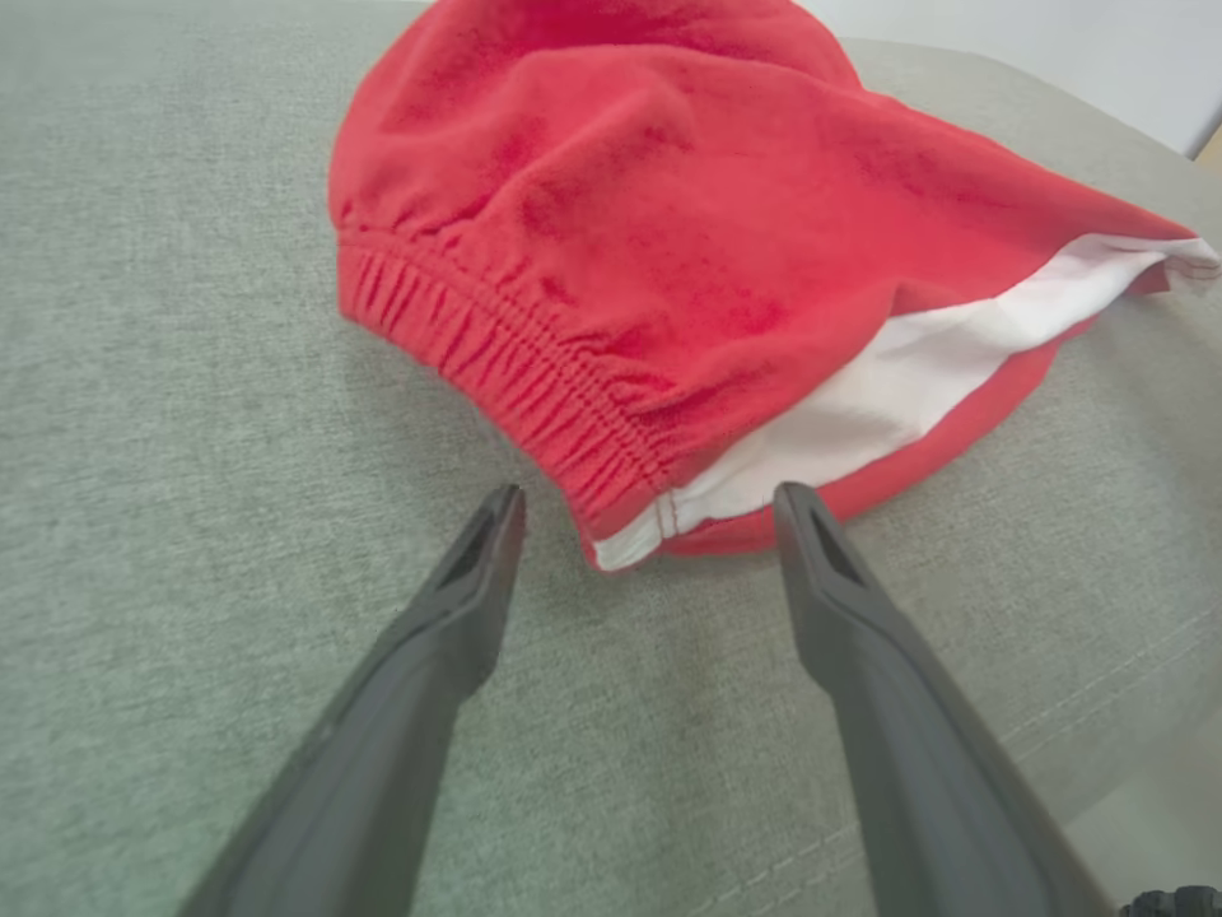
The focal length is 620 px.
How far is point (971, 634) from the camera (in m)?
0.156
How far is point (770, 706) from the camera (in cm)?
13.4
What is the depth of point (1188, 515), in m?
0.201
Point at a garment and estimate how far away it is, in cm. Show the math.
Position in the image: (740, 278)
Edge pixels: (358, 91), (970, 442)
Size in pixels = sqrt((970 - 358)^2 + (442 - 91)^2) = 706 px
Actual size: about 17.5 cm
Depth = focal length * actual size / size in pixels = 620 * 17.5 / 706 = 15.4 cm
